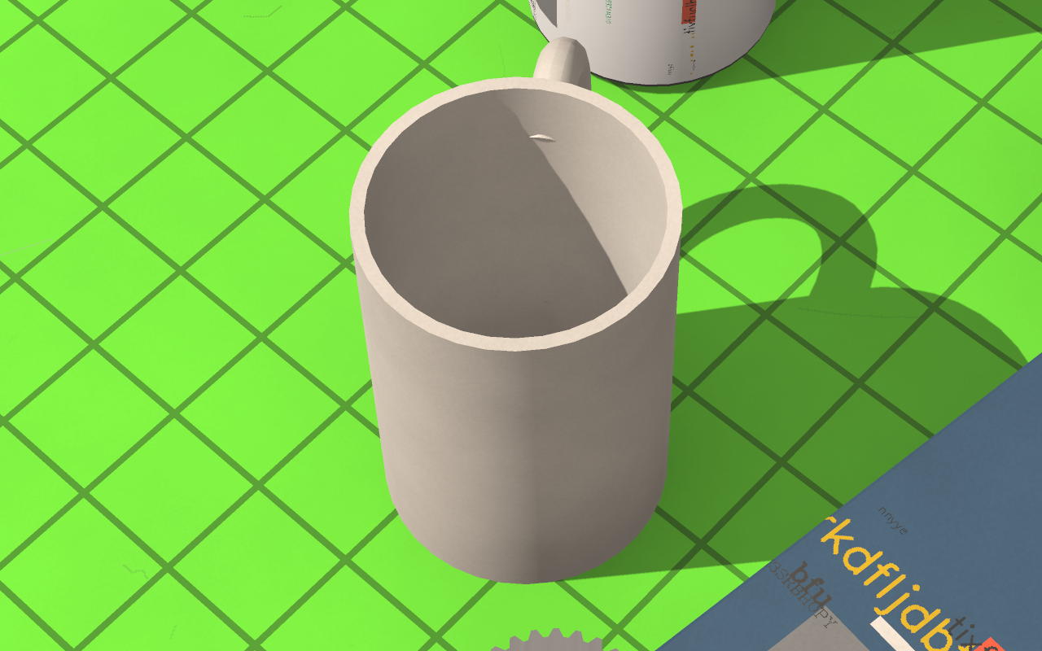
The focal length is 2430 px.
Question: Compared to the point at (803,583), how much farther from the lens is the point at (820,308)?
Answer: 13.9 cm

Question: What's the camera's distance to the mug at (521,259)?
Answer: 55.8 cm

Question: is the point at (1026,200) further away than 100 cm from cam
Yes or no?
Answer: no

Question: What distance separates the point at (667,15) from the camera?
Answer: 60.3 cm

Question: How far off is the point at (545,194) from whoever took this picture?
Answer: 53.6 cm

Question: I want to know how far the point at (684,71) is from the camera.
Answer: 62.3 cm

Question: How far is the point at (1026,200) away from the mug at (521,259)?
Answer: 13.8 cm

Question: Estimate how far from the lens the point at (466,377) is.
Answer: 48.2 cm

